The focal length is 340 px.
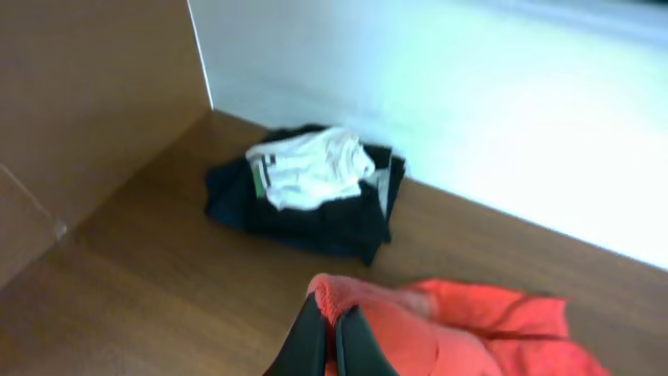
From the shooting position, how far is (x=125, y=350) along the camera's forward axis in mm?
470

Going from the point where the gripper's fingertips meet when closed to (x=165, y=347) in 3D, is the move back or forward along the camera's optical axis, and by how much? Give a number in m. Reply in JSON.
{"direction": "forward", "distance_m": 0.381}

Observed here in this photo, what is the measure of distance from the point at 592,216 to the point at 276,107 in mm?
665

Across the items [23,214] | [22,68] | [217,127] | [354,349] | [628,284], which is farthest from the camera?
[217,127]

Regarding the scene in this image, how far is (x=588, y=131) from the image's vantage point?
523 millimetres

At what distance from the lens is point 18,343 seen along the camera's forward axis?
0.47 metres

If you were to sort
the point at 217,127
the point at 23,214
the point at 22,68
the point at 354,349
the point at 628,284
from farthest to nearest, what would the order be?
the point at 217,127, the point at 628,284, the point at 23,214, the point at 22,68, the point at 354,349

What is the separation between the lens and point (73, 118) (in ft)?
1.74

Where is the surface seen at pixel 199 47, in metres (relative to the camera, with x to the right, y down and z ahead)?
(-0.292, -0.304, 0.726)

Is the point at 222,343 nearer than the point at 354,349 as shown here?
No

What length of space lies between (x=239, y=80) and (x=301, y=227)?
38.4 centimetres

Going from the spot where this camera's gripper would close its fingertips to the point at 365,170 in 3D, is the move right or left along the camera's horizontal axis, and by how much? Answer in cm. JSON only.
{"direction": "right", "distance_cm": 5.6}

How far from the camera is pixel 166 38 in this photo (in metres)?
0.65

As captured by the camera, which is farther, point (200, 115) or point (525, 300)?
point (200, 115)

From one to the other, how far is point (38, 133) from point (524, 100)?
0.74m

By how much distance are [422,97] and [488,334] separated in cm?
39.9

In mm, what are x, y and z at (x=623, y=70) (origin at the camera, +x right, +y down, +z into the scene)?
(390, -160, 454)

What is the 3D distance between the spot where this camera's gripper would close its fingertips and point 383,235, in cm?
48.5

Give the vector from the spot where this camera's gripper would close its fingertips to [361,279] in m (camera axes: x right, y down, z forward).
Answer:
(0.045, 0.119, 0.476)

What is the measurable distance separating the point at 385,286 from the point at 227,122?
52.7cm

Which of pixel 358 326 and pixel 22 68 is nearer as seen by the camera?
pixel 358 326

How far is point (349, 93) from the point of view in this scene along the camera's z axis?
65.4cm

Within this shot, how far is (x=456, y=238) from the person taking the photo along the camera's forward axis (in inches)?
25.27

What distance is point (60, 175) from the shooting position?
54.0 centimetres

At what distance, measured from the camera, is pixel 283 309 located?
1.728 ft

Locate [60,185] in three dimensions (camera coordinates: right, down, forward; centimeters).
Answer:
(-44.7, -0.6, 54.5)

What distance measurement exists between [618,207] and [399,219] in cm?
38.1
